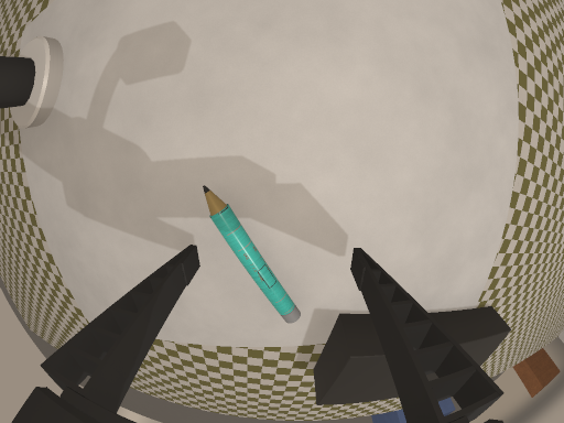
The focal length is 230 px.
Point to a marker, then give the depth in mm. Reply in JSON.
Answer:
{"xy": [250, 257], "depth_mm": 150}

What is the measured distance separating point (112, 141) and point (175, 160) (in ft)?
0.190

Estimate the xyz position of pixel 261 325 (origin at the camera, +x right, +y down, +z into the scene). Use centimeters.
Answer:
(-1.9, 10.4, 19.3)

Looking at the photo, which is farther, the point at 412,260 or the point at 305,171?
the point at 412,260

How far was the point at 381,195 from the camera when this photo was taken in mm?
148

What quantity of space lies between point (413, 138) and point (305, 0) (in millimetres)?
115

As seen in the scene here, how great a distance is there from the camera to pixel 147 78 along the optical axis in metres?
0.121

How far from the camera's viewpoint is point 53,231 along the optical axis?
16.6cm

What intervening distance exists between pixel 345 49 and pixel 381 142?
0.064 meters

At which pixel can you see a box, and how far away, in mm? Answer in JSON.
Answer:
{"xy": [365, 364], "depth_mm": 145}

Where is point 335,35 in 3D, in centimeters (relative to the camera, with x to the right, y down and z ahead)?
(3.3, -10.8, 11.2)

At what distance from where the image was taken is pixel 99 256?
6.79 inches

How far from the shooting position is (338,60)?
11.8 cm

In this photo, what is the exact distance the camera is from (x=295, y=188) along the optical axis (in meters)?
0.148

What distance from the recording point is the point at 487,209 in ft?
0.493

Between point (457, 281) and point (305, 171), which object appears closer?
point (305, 171)

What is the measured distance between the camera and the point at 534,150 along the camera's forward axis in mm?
127

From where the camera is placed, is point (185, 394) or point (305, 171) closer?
point (305, 171)

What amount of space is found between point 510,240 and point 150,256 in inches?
13.98
